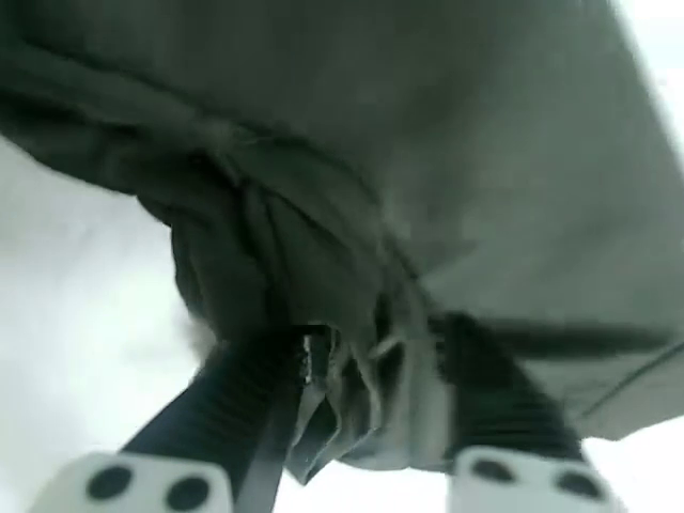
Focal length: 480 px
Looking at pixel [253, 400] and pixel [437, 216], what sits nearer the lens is pixel [253, 400].
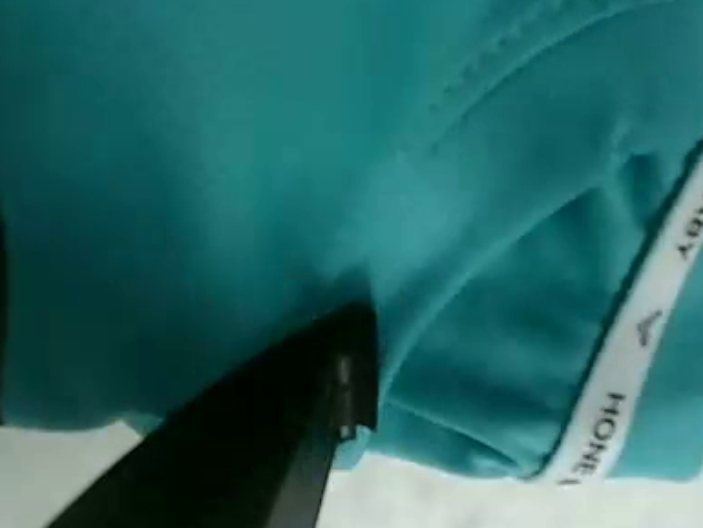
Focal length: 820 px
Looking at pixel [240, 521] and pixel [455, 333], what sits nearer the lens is pixel [240, 521].
